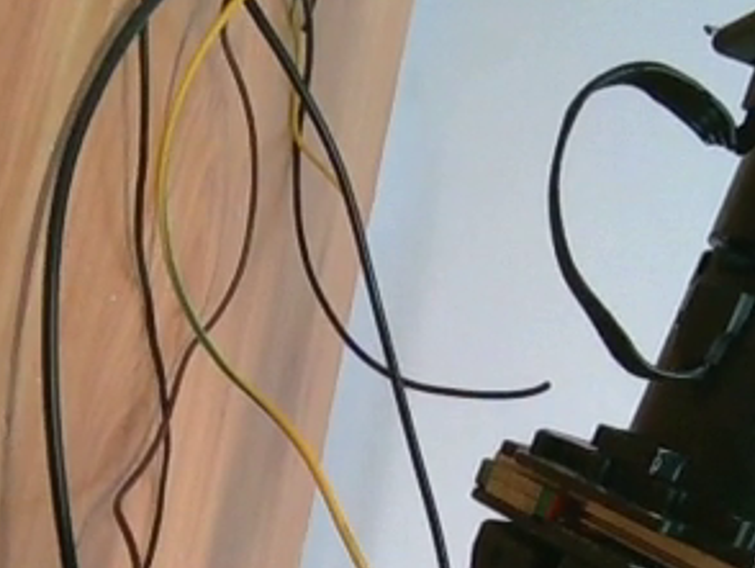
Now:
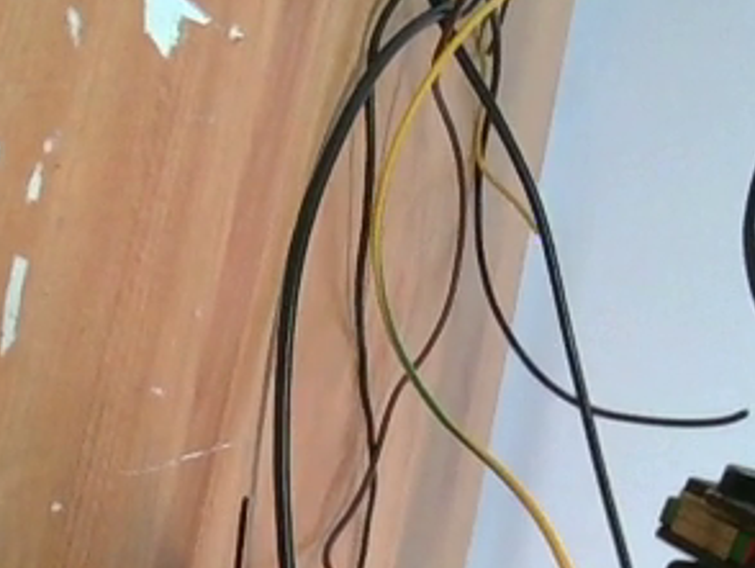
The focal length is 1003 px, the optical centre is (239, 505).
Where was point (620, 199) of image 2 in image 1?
[456, 198]
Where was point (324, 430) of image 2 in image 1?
[105, 373]
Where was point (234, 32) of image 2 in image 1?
out of view
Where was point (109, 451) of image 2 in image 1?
out of view
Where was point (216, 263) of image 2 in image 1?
out of view
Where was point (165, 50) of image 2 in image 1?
out of view
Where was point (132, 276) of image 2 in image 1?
out of view
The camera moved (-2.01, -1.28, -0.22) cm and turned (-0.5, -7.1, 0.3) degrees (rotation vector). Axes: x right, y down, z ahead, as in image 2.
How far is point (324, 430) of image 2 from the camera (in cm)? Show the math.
Match in image 1: (105, 373)
Lens distortion: small
With the camera's turn undone = (105, 373) rotated by (0.5, 7.1, -0.3) degrees = (229, 366)
Shift in x = 229 - 324 = -95 px
Pixels from centre = 229 - 239 = -10 px
Depth = (focal length * move right - pixels from centre * move ahead) / shift = (1003 * (-2.01) - (-10) * (-0.22)) / (-95) = (-2016.03 - 2.2) / (-95) = -2018.23 / (-95) = 21.2 cm
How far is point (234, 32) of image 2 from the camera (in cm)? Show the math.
Match in image 1: out of view, so can't triangulate
Depth: about 12.8 cm
